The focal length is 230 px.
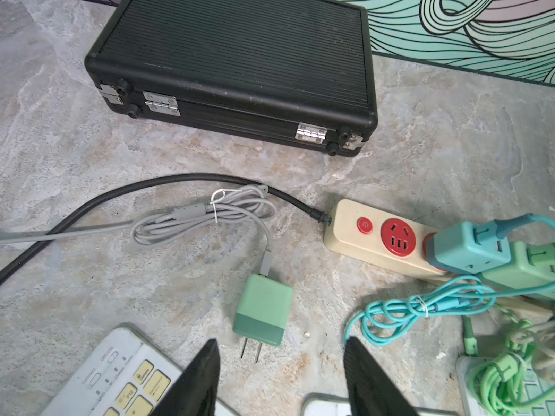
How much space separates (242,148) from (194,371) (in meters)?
0.246

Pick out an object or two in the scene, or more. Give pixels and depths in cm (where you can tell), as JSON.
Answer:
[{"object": "bundled grey cable", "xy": [206, 216]}, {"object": "cream power strip", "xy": [346, 234], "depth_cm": 22.8}, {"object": "teal adapter", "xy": [465, 248], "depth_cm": 18.4}, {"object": "black case", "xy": [238, 64], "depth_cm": 25.4}, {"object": "green charger", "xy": [264, 313], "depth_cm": 18.9}]

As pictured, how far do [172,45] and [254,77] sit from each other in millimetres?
91

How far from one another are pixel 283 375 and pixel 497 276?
20.2 cm

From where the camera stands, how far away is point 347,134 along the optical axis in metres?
0.251

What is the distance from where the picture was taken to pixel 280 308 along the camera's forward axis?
19.3cm

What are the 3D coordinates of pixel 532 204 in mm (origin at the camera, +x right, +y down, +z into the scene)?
(353, -5, 315)

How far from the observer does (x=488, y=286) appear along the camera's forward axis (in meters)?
0.206

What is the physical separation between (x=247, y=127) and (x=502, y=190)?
0.356 metres

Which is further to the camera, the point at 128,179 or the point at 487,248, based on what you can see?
the point at 128,179

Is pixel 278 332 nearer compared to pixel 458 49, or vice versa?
pixel 278 332

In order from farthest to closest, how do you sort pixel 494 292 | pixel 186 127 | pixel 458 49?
pixel 458 49, pixel 186 127, pixel 494 292

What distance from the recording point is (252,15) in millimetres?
292

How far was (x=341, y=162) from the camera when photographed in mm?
301

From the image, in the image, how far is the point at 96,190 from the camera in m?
0.244

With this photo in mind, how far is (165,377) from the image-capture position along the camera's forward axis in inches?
7.31

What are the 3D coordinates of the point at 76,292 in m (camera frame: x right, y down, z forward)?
(-0.175, 0.069, 0.205)

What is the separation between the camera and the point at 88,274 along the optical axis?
212mm
